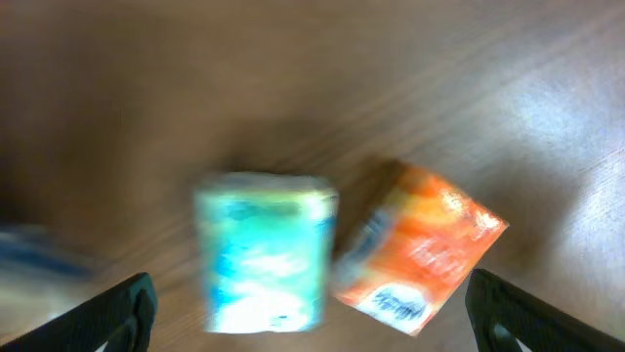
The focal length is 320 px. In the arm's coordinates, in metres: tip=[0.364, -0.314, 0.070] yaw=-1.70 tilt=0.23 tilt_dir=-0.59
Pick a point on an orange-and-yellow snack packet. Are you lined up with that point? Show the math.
Orange-and-yellow snack packet: at (428, 234)
Going straight down, the gripper lands at: (300, 224)
Gap right in the image ≈ 0.061 m
Gap up in the image ≈ -0.006 m
Image right, in the arm's axes = (cos(yaw), sin(yaw)) = (cos(-1.70), sin(-1.70)) = (-0.129, -0.992)
Image up, in the arm's axes = (-sin(yaw), cos(yaw)) = (0.992, -0.129)
Move = gap right · image right + gap up · image up = 0.061 · (-0.129, -0.992) + (-0.006) · (0.992, -0.129) = (-0.014, -0.060) m
New position = tip + move = (0.364, -0.314) + (-0.014, -0.060) = (0.350, -0.374) m
Length of the move = √((-0.014)² + (-0.060)²) = 0.062 m
Lined up (within 0.02 m)? 0.062 ≥ 0.02, so no
